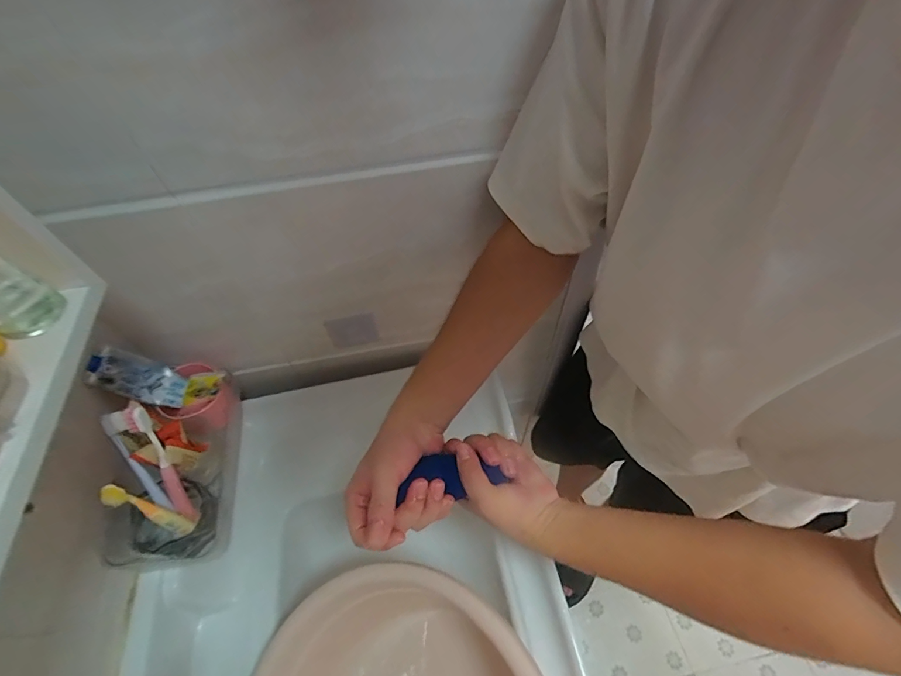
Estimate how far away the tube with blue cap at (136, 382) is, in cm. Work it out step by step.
Edges: (87, 361), (185, 395)
True size: about 12.5 cm
Size in the image = sqrt((185 - 87)^2 + (395 - 361)^2) = 104 px
Focal length: about 410 px
Depth = focal length * true size / size in the image = 410 * 12.5 / 104 = 49.3 cm
